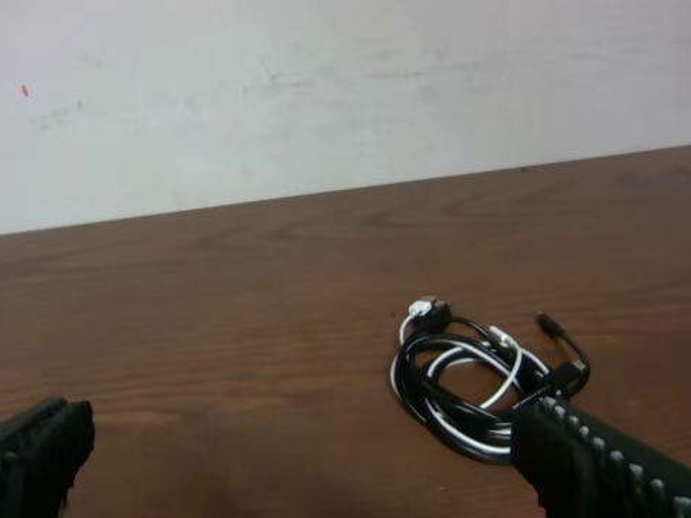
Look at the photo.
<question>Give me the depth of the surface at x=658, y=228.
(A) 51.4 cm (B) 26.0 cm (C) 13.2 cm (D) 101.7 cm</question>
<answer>(A) 51.4 cm</answer>
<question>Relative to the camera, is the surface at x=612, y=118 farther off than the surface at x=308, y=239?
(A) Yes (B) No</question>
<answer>(A) Yes</answer>
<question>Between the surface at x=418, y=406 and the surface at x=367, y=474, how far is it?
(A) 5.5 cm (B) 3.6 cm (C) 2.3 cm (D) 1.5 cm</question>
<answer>(A) 5.5 cm</answer>
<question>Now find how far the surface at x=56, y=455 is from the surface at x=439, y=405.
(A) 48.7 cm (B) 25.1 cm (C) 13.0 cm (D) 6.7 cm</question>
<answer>(B) 25.1 cm</answer>
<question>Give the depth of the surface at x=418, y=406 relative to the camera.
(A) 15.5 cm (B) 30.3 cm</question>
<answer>(B) 30.3 cm</answer>
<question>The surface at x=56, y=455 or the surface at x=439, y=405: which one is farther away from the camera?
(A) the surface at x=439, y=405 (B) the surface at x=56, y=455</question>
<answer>(A) the surface at x=439, y=405</answer>
